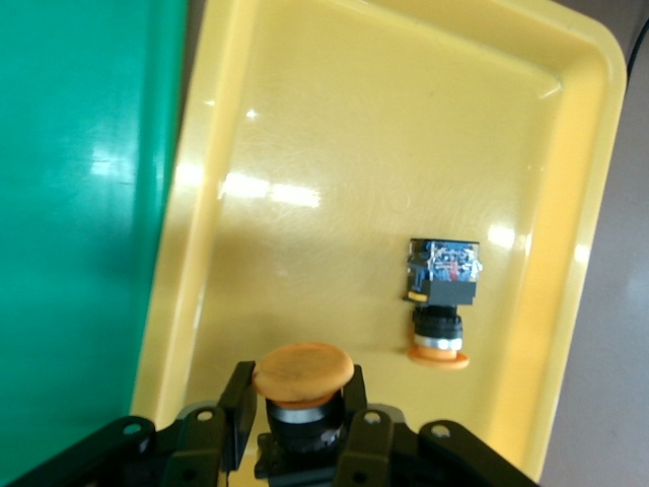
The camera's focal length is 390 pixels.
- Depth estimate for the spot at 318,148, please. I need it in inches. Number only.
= 9.3
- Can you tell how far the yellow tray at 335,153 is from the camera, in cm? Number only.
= 23.9
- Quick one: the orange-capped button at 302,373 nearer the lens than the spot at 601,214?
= Yes.
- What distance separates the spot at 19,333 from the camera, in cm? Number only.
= 20.3
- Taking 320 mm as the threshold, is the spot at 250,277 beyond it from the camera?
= No.
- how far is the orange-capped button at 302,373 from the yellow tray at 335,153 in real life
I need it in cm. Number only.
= 14.5
